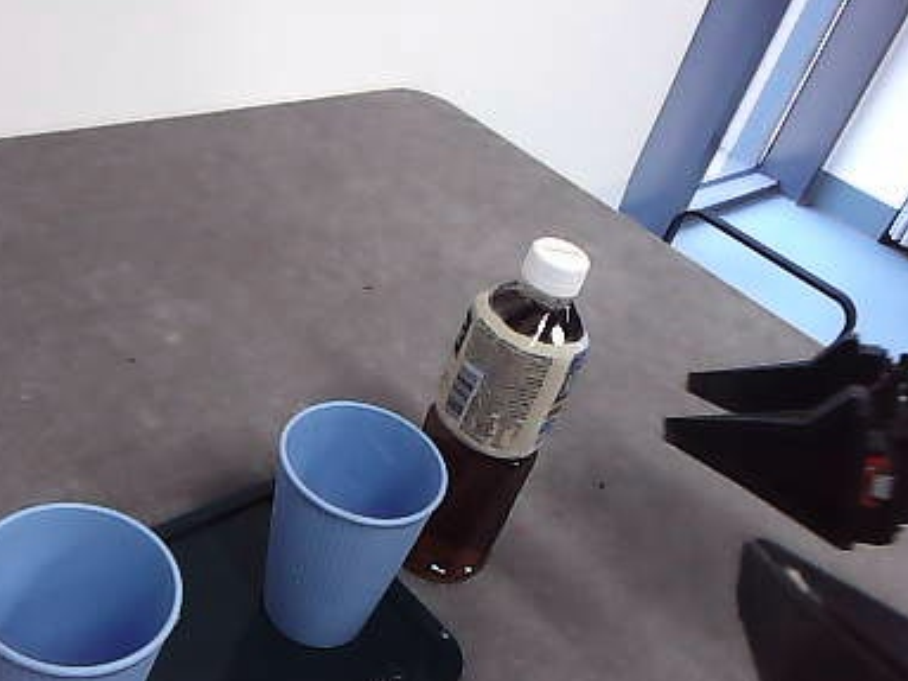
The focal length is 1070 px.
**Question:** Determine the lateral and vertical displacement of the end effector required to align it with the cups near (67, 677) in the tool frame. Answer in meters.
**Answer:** left by 0.101; down by 0.188

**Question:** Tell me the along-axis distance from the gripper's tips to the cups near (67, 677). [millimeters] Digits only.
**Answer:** 216

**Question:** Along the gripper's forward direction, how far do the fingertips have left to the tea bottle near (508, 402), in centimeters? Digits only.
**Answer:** 39.7

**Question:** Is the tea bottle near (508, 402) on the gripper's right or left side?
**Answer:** right

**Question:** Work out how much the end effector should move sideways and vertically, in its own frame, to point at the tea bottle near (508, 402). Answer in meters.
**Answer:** right by 0.084; down by 0.162

